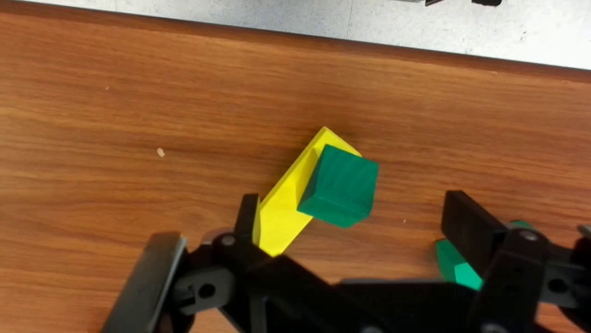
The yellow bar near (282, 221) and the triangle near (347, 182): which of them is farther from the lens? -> The yellow bar
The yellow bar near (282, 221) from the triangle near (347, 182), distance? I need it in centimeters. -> 6.1 cm
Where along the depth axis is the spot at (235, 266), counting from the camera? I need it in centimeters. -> 10.1 cm
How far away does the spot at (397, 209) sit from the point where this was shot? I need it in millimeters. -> 244 mm
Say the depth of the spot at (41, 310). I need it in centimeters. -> 27.4 cm
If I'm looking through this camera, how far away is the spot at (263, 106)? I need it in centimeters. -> 22.1 cm
